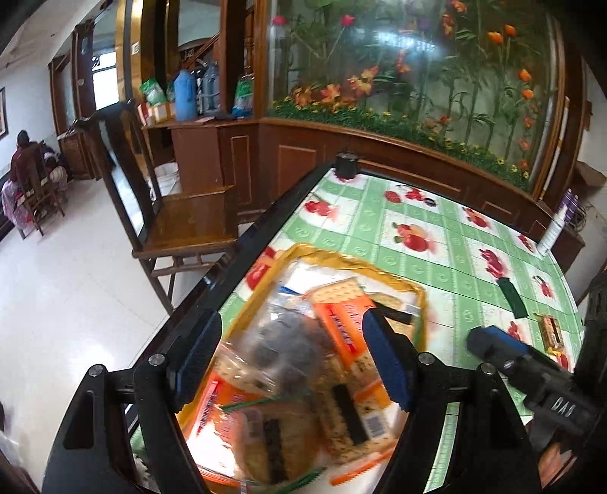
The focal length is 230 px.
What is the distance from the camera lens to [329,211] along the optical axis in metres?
0.452

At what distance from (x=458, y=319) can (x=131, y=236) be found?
2.958ft

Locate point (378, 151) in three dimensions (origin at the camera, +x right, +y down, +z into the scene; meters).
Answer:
(0.464, -0.522, 1.111)

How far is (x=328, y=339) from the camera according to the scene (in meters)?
0.191

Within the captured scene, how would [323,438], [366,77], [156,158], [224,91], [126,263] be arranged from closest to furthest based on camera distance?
[323,438] < [366,77] < [224,91] < [126,263] < [156,158]

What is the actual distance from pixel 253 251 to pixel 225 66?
135.2cm

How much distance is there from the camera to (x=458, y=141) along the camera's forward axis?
94.0cm

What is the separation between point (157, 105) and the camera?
4.155ft

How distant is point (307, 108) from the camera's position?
1142mm

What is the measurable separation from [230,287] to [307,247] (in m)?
0.109

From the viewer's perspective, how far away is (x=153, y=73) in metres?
1.209

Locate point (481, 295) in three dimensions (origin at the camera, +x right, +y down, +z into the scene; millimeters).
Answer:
(322, 77, 295)

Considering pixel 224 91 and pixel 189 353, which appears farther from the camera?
pixel 224 91

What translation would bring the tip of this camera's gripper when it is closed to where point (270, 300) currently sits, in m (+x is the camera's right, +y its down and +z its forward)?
(-0.024, 0.022, 0.131)

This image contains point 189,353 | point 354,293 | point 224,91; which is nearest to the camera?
point 189,353

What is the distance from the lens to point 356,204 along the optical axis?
47.6cm

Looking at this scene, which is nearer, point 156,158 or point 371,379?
point 371,379

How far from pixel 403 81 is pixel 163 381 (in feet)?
4.485

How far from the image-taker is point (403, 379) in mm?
64

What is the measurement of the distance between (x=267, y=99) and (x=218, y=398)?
4.748ft

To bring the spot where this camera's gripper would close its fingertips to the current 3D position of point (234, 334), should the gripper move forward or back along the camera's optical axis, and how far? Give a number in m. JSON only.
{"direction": "forward", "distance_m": 0.077}

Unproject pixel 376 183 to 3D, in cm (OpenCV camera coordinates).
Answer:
(22.1, -17.1, 56.5)

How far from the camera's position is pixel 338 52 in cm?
88.4

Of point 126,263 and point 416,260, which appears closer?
point 416,260

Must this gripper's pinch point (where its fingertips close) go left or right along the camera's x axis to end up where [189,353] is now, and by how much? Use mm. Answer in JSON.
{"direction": "left", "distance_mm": 39}

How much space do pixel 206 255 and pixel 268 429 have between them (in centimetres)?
71.5

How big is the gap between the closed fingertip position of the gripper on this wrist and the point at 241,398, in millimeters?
85
